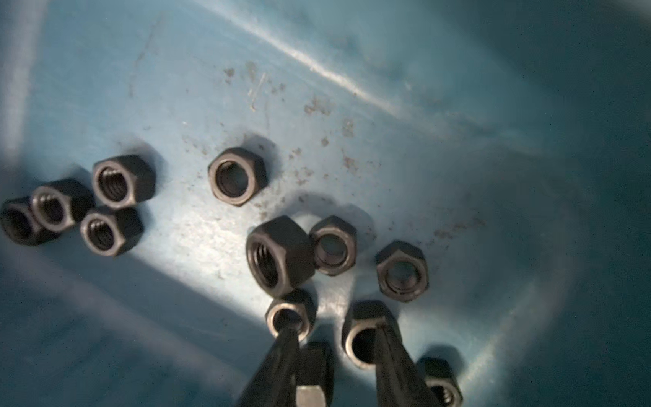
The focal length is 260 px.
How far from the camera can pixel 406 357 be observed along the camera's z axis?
7.8 centimetres

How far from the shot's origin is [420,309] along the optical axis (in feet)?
0.332

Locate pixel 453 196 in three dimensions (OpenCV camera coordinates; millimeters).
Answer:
(46, -3, 90)

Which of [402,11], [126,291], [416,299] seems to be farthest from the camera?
[126,291]

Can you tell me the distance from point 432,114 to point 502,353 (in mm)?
92

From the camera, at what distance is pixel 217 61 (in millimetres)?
90

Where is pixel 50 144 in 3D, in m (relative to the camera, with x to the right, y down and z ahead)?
(-0.112, -0.022, 0.108)

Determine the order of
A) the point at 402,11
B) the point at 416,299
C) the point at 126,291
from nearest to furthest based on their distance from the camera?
the point at 402,11 → the point at 416,299 → the point at 126,291

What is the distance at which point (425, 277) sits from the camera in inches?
3.52

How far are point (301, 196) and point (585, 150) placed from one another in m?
0.095

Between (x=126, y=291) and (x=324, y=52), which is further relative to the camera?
(x=126, y=291)

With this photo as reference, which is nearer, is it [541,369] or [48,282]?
[541,369]

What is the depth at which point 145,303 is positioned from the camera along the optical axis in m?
0.121

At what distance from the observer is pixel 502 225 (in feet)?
0.296

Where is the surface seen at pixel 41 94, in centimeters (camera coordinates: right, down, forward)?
(-11.0, -4.0, 10.3)

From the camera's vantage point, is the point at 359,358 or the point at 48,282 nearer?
the point at 359,358

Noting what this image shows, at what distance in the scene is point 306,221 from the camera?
0.099 meters

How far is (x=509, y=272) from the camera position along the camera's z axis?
0.093 m

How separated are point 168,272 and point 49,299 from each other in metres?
0.056

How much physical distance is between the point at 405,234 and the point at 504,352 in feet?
0.200

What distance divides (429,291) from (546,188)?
53 mm

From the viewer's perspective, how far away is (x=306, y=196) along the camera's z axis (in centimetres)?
9.7

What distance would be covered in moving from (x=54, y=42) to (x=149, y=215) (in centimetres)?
6.7
